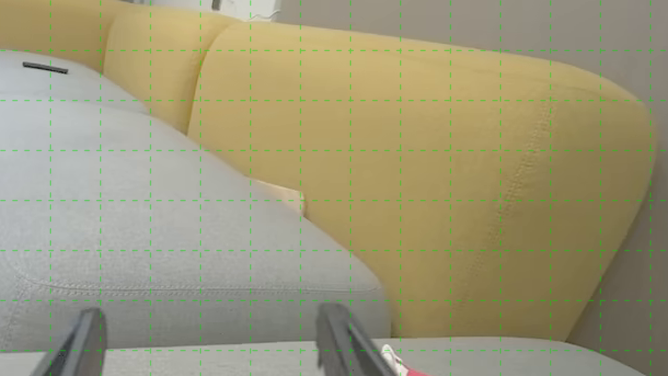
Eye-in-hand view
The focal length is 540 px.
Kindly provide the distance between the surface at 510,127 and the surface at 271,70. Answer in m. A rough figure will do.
0.6 meters.
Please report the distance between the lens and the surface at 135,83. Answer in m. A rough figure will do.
2.0 meters.
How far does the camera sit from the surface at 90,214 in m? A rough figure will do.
0.6 meters.
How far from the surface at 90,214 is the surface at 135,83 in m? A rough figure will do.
1.5 meters.
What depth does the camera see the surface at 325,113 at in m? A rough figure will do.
1.1 meters.
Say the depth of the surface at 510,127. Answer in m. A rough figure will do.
0.8 meters.
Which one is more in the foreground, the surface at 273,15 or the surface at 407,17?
The surface at 407,17.
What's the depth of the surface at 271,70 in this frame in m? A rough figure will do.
1.3 meters.
